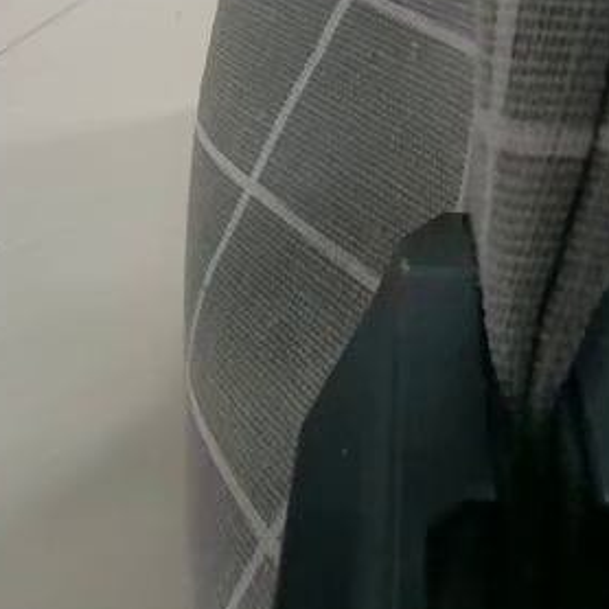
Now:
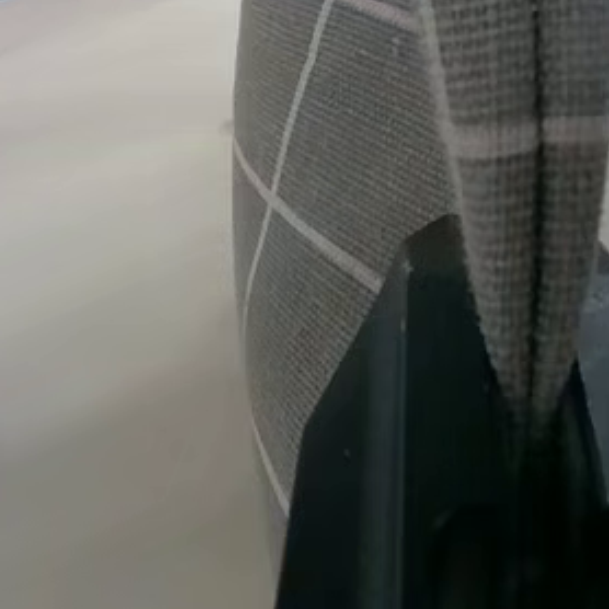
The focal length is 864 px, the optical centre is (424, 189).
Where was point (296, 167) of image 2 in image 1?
moved
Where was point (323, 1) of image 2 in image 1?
moved
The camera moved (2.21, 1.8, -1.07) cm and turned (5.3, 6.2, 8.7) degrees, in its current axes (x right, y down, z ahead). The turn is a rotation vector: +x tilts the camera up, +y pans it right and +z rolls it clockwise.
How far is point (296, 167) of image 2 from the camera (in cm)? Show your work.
Match in image 1: it moved, so can't triangulate
Depth ≈ 12.7 cm
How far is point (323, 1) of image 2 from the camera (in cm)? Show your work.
Match in image 1: it moved, so can't triangulate
Depth ≈ 12.7 cm
